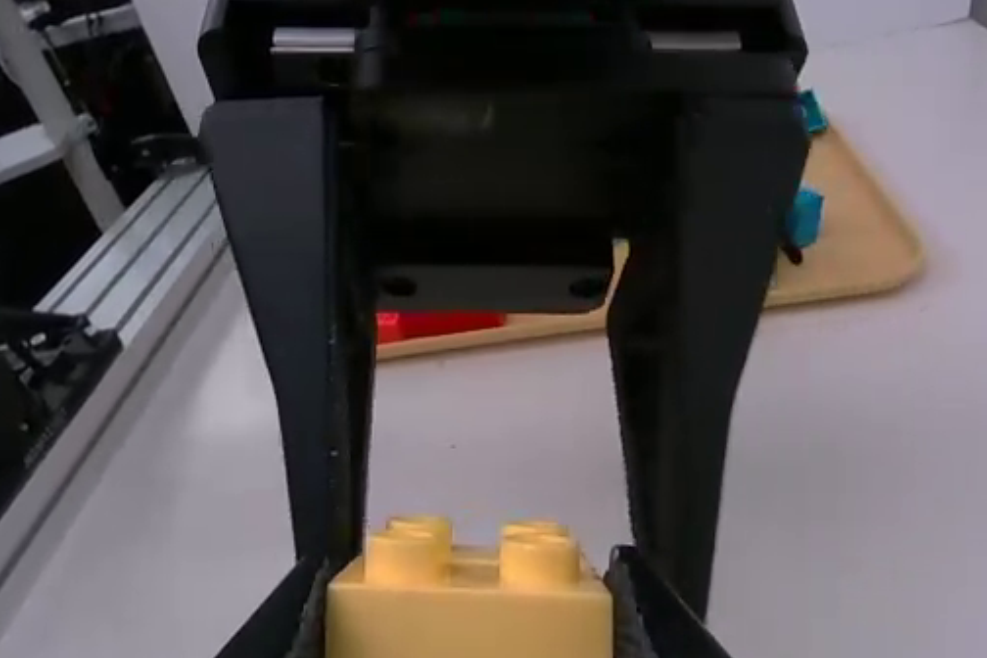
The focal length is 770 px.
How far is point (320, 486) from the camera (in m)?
0.103
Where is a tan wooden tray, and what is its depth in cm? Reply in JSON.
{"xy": [866, 255], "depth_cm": 45.0}
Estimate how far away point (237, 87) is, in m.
0.126
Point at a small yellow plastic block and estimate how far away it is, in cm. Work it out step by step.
Location: (467, 653)
Endpoints: (325, 641), (609, 651)
Apparent span = √((609 − 325)² + (651 − 641)²) = 284 px
Real span ≈ 3.0 cm
Depth = focal length × real span ÷ apparent span = 770 × 3.0 ÷ 284 = 8.1 cm
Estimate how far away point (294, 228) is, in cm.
10.9
